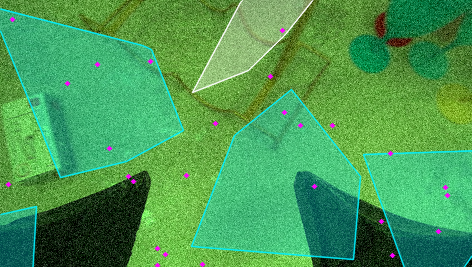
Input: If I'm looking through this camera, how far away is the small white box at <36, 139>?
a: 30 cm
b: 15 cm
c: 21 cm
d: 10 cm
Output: a: 30 cm
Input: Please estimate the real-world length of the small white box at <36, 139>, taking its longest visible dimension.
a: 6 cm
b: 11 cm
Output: b: 11 cm
